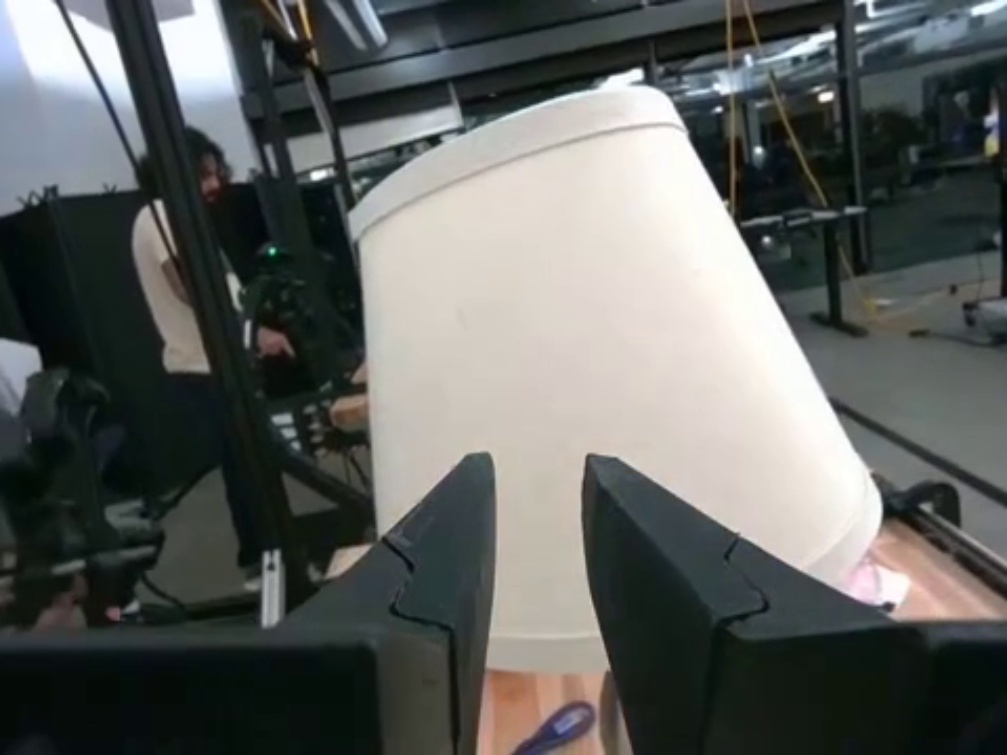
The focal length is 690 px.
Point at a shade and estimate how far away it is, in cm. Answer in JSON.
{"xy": [538, 548], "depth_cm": 26.0}
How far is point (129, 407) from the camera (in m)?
3.599
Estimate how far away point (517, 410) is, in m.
0.262
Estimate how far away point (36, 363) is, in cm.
350.2
